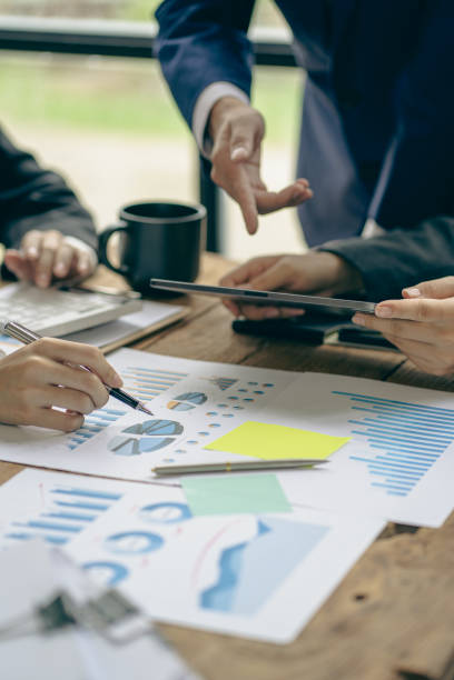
### How long is the white tablet at (266, 297)?
20.3 cm

### Test: the black ceramic mug at (157, 242) width greater than 27 cm? Write 1 for yes and 0 for no.
0

### Compute the real length of the yellow sticky note at (276, 442).
11.7 cm

### Does the black ceramic mug at (157, 242) or the white tablet at (266, 297) sit farther from the camera?
the black ceramic mug

### Estimate the distance between the camera and the yellow sticky note at (276, 442).
100.6 cm

### length the silver pen at (240, 467) please
13.6 cm

